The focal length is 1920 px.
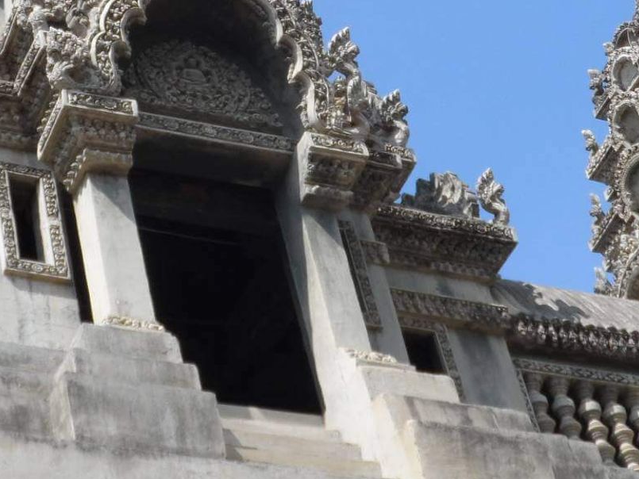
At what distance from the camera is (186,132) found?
1519 centimetres

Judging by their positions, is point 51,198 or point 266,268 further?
point 266,268

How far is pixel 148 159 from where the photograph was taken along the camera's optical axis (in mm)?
15467

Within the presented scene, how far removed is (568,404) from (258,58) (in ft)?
13.3

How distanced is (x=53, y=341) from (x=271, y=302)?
395 centimetres

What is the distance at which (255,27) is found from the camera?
16079mm

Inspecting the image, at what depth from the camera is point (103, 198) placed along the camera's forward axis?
14.5m

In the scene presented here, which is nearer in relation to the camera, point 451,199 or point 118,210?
point 118,210

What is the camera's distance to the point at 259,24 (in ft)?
52.6

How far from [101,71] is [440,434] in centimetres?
419

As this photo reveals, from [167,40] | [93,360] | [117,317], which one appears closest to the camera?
[93,360]

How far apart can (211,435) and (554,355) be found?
669 centimetres

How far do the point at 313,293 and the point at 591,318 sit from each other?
13.6ft

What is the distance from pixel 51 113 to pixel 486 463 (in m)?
4.55

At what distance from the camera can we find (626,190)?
902 inches

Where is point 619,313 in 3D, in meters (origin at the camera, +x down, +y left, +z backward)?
(0.70, -2.85, -18.55)

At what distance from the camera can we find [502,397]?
16506 mm

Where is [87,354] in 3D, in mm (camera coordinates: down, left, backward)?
(693, 1391, -11556)

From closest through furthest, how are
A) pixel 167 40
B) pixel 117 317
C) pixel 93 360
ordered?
pixel 93 360, pixel 117 317, pixel 167 40

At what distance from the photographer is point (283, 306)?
17.5m

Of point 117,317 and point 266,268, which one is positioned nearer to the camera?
point 117,317

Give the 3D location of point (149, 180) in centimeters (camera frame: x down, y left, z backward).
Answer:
(-50, 143, -1614)

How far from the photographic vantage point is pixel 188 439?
36.8 ft
